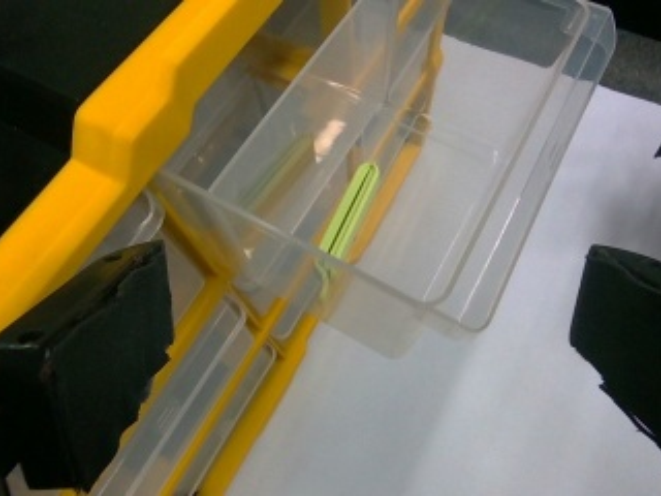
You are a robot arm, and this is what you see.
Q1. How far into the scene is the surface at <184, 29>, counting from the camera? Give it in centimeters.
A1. That's 11.7 centimeters.

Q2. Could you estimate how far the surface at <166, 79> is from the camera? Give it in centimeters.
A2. Depth: 11.2 centimeters.

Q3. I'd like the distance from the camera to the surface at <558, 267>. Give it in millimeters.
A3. Roughly 412 millimeters.

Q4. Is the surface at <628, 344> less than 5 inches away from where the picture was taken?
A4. Yes

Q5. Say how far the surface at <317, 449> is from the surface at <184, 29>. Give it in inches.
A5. I get 13.0 inches.

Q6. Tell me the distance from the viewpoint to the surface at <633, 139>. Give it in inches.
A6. It's 18.1 inches away.

